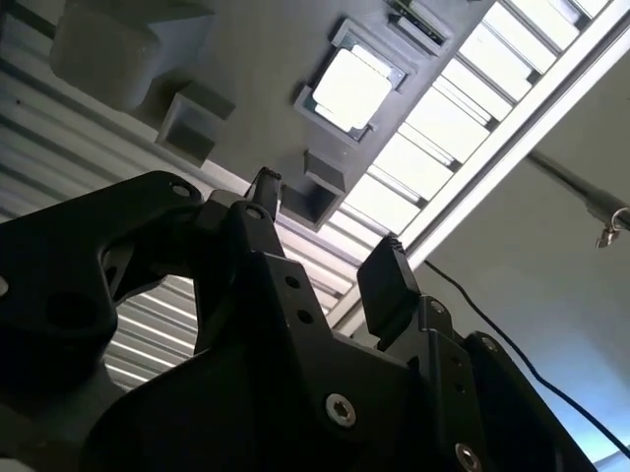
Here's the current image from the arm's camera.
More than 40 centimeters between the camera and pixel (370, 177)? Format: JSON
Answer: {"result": false}
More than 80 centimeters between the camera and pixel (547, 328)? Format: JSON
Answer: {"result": true}
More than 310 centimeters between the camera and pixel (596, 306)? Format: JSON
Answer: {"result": false}
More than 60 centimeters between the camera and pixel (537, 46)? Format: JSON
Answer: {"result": false}
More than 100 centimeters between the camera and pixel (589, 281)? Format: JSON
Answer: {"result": true}
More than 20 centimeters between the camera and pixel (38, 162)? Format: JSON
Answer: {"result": true}
